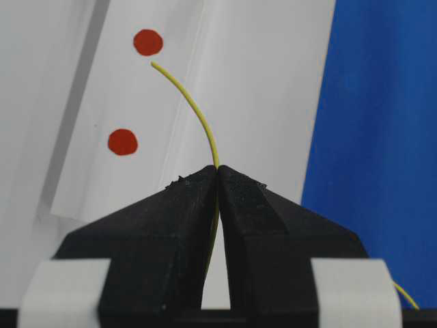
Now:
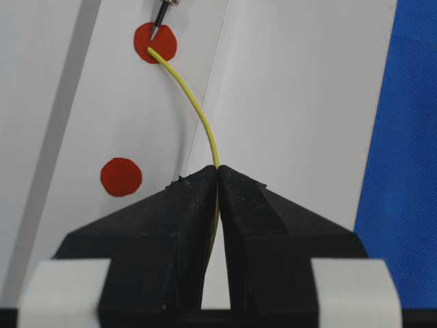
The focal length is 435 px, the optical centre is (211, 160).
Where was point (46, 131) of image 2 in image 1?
[91, 20]
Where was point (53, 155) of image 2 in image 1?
[97, 33]
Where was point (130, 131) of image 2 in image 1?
[153, 12]
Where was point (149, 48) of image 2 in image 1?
out of view
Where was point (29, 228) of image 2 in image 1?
[78, 87]
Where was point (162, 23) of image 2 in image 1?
out of view
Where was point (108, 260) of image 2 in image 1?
on the gripper
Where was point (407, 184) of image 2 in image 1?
[357, 68]
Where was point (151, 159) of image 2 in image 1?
[169, 31]
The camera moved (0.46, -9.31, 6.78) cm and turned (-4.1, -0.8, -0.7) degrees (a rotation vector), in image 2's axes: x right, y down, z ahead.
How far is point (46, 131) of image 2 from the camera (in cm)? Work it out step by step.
In image 1: (91, 20)
Lens distortion: small
With the camera's turn undone = (91, 20) rotated by (4.1, 0.8, 0.7) degrees = (96, -16)
Disparity in y = -16 - 131 = -147 px
Pixels from centre = -16 - 160 = -176 px
Depth = (focal length * move down - pixels from centre * move ahead) / disparity = (435 * (-9.31) - (-176) * 6.78) / (-147) = (-4049.85 - (-1193.28)) / (-147) = -2856.57 / (-147) = 19.4 cm
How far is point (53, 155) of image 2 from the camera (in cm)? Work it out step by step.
In image 1: (97, 33)
Lens distortion: small
With the camera's turn undone = (97, 33) rotated by (4.1, 0.8, 0.7) degrees = (103, -2)
Disparity in y = -2 - 155 = -157 px
Pixels from centre = -2 - 160 = -162 px
Depth = (focal length * move down - pixels from centre * move ahead) / disparity = (435 * (-9.31) - (-162) * 6.78) / (-157) = (-4049.85 - (-1098.36)) / (-157) = -2951.49 / (-157) = 18.8 cm
